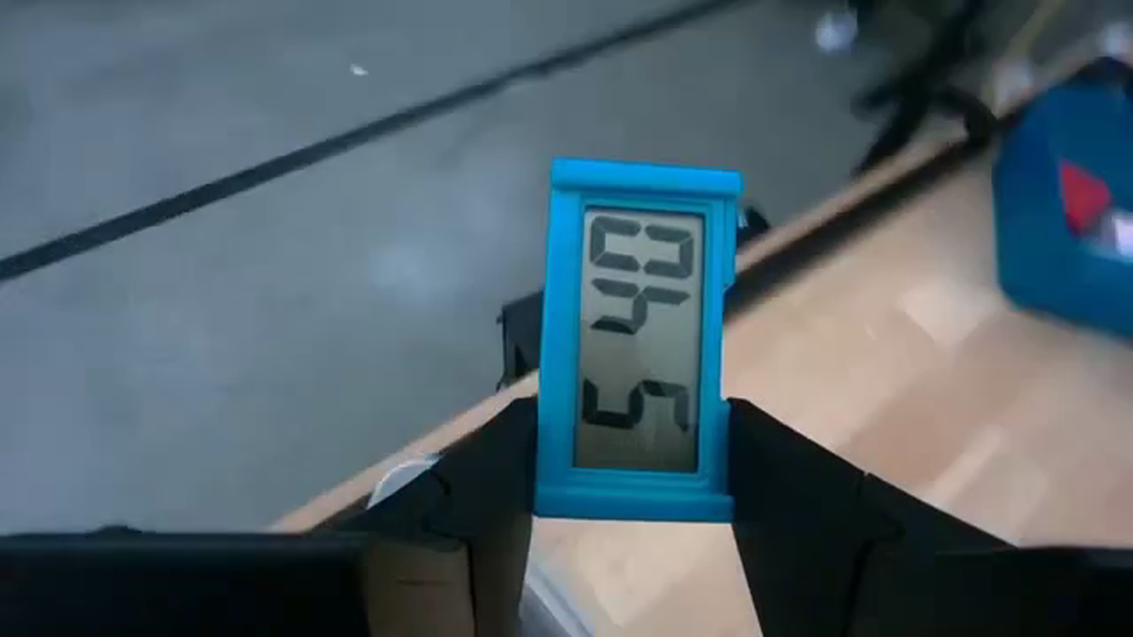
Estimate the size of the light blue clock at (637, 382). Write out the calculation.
Actual span ≈ 6.1 cm
Edge pixels: (633, 519), (645, 166)
Apparent span = √((645 − 633)² + (519 − 166)²) = 353 px
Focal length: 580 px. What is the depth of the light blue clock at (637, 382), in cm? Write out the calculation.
Depth = focal length × actual span ÷ apparent span = 580 × 6.1 ÷ 353 = 10.0 cm
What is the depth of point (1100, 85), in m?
0.43
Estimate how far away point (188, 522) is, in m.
1.04
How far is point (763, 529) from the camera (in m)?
0.09
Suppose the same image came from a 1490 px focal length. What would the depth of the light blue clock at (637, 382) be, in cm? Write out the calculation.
Depth = focal length × actual span ÷ apparent span = 1490 × 6.1 ÷ 353 = 25.7 cm
